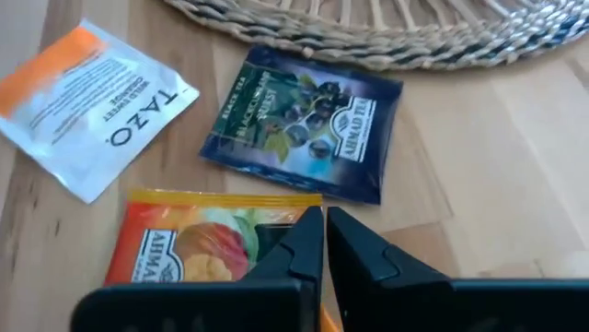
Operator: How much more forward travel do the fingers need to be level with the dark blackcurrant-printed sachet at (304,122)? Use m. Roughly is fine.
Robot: 0.03
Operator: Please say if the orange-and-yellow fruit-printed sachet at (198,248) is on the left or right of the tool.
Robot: left
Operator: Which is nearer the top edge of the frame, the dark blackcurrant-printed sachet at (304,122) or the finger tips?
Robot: the dark blackcurrant-printed sachet at (304,122)
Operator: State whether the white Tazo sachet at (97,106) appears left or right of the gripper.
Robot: left
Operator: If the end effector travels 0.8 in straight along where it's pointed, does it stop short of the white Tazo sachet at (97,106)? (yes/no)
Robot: yes
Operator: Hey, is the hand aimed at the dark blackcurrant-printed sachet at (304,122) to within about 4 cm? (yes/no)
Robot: yes
